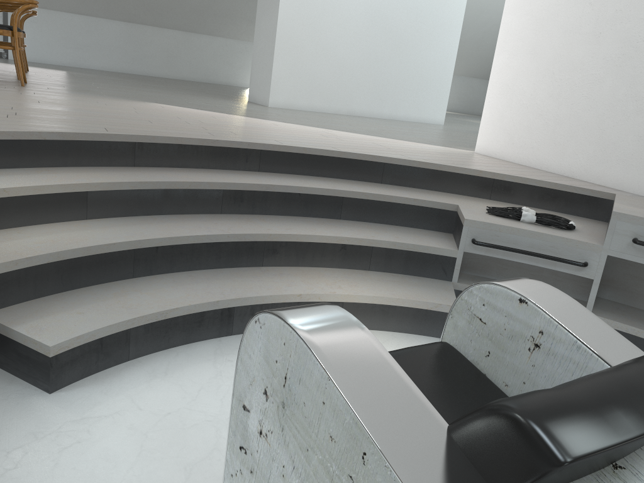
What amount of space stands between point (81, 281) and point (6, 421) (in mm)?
671

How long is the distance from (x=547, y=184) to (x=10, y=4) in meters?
5.00

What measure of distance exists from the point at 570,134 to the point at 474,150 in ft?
3.35

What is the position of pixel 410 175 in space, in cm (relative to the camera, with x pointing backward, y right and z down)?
(-351, 56, -31)

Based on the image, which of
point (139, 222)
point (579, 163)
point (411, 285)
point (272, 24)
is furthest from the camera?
point (272, 24)

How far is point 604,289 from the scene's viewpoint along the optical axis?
300cm

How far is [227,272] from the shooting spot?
2.63 m

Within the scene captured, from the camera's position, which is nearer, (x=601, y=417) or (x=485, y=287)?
(x=601, y=417)

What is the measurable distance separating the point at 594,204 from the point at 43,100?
3.74m

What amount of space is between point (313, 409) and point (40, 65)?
9.47m

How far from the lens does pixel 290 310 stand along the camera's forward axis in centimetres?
114

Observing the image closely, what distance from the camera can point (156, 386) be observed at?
196 cm

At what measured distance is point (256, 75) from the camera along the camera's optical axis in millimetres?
6883

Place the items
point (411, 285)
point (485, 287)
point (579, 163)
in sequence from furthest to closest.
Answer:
point (579, 163) → point (411, 285) → point (485, 287)

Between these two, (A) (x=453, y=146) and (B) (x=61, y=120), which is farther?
(A) (x=453, y=146)

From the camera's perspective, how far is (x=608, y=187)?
349cm

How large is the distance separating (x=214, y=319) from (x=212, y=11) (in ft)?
30.3

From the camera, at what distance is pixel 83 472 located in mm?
1516

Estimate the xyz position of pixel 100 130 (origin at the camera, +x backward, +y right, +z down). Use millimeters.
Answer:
(-2930, -1162, -496)

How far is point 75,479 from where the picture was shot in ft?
4.89

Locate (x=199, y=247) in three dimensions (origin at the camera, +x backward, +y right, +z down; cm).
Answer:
(-258, -57, 10)

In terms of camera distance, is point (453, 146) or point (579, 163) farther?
point (453, 146)

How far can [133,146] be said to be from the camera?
2962mm
